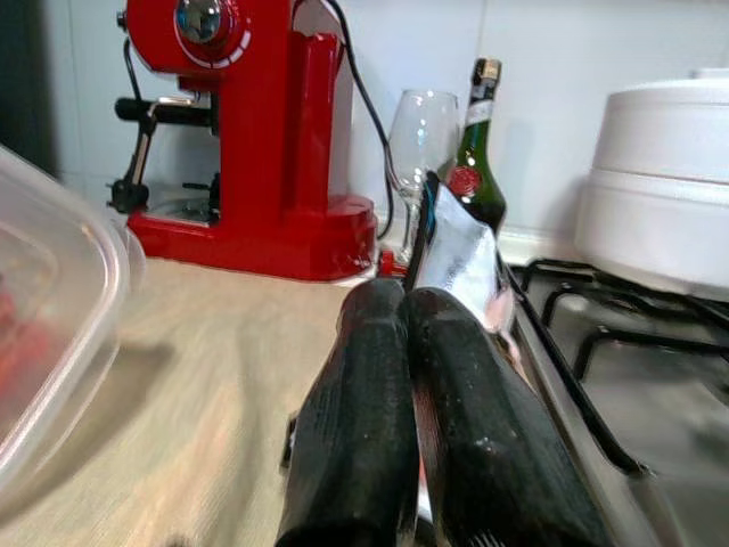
camera to the point at column 160, row 402 distance pls
Give it in mm. Digits only.
=> 233
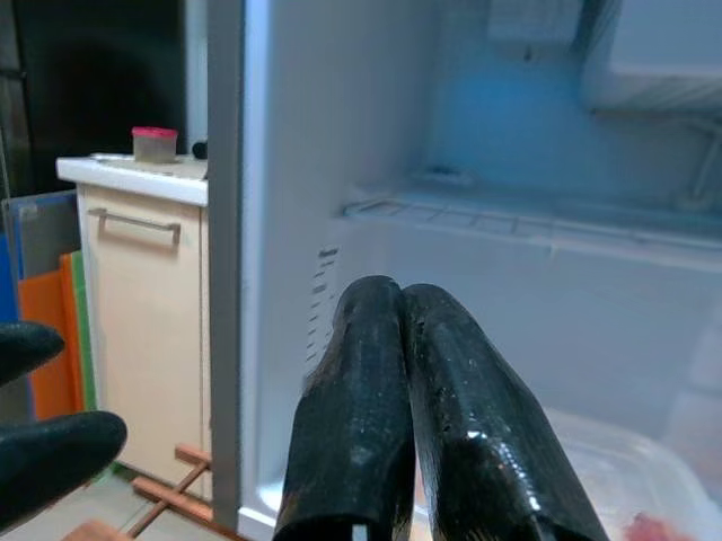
camera to the point at column 124, row 194 distance pls
Give it in mm. Digits only.
=> 854
